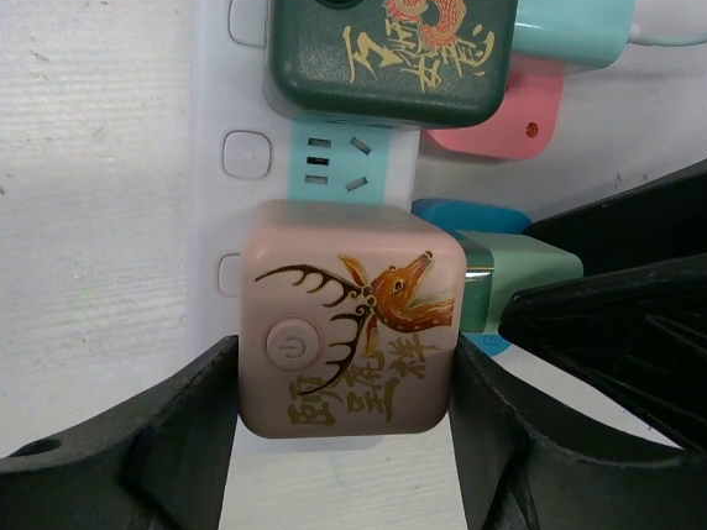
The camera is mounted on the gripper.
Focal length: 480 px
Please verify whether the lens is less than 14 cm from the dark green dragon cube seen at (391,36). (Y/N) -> Y
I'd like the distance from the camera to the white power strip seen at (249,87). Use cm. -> 15.2 cm
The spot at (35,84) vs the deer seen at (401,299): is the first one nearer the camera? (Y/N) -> N
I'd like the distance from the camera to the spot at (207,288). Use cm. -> 16.9 cm
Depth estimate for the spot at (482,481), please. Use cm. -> 10.3 cm
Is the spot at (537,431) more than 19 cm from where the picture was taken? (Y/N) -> N
